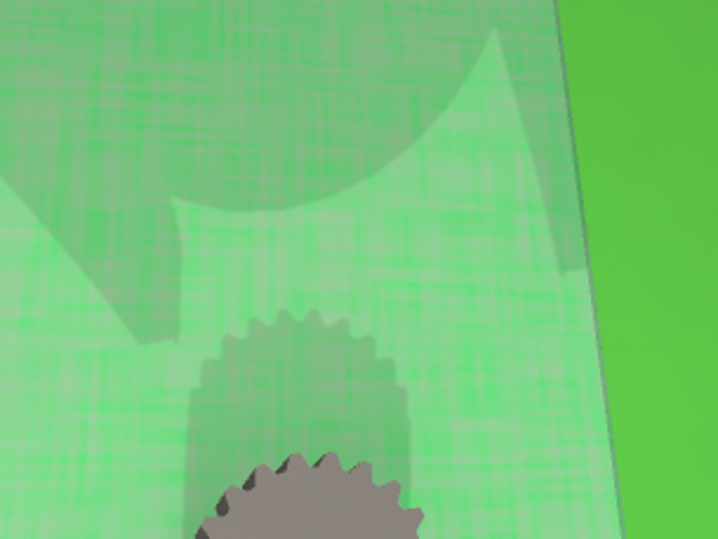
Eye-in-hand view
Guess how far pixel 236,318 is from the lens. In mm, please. 171 mm
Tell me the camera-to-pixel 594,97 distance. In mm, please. 1007 mm
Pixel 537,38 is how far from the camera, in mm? 202 mm
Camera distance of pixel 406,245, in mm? 181 mm
